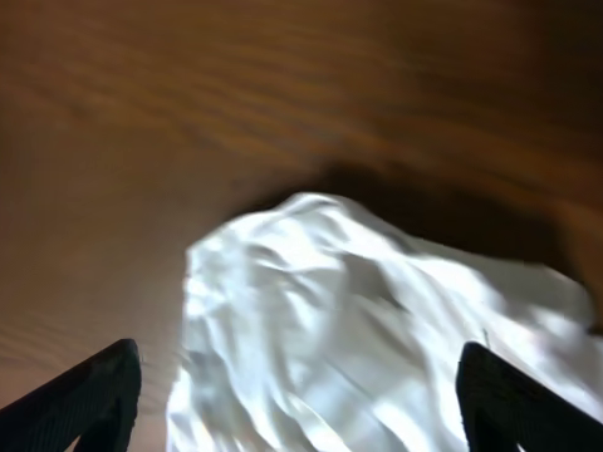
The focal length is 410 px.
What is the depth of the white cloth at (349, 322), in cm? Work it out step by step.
Real size ≈ 24.9 cm
Endpoints: (184, 322), (593, 322)
Apparent size = 593 − 184 = 409 px
Distance from the camera = focal length × real size / apparent size = 410 × 24.9 / 409 = 25.0 cm
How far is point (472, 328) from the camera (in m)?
0.23
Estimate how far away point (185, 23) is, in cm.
26.9
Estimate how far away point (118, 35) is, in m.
0.27
